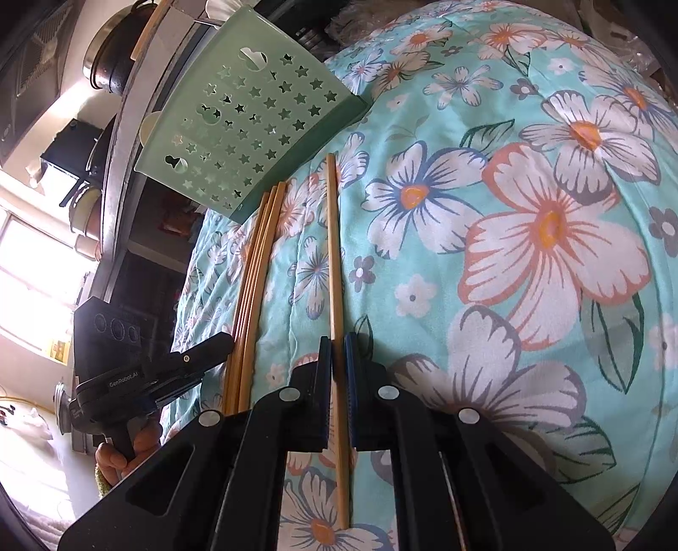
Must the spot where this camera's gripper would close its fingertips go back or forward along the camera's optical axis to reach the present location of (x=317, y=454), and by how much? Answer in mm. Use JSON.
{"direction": "back", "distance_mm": 20}

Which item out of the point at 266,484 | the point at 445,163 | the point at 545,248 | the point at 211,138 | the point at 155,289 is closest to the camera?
the point at 266,484

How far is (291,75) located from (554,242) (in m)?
0.207

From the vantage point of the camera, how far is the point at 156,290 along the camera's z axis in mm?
1303

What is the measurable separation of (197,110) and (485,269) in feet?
0.766

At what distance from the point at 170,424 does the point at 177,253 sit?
0.948 meters

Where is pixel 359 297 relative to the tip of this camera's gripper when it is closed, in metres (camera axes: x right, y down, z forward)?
(0.010, -0.028, -0.005)

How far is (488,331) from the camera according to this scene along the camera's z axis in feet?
0.249

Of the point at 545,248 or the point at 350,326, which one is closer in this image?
the point at 545,248

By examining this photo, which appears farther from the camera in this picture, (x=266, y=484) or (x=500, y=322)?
(x=500, y=322)

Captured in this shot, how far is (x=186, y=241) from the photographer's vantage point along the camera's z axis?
3.389 ft

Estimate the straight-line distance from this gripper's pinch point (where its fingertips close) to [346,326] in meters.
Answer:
0.015

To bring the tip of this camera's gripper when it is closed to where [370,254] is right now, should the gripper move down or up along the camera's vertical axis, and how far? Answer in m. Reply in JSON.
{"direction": "up", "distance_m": 0.049}

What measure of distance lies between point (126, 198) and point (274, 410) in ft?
2.613

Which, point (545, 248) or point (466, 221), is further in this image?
point (466, 221)

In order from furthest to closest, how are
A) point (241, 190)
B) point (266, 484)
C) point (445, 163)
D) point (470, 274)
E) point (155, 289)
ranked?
point (155, 289) > point (241, 190) > point (445, 163) > point (470, 274) > point (266, 484)

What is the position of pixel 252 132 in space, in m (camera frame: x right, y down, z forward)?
(-0.073, -0.129, 0.192)

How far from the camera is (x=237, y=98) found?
6.46 inches

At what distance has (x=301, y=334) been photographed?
0.479 ft

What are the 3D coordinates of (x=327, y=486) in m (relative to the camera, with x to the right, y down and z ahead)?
(-0.004, 0.099, 0.097)

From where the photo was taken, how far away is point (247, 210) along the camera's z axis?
25.7cm

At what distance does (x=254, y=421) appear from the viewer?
66 mm

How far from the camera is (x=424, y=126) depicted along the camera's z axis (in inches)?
4.78

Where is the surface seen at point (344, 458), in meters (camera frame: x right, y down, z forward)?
(0.004, 0.080, 0.098)

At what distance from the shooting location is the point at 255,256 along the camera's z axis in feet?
0.688

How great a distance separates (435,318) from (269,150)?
0.202 metres

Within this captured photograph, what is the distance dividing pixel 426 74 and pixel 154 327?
5.488 ft
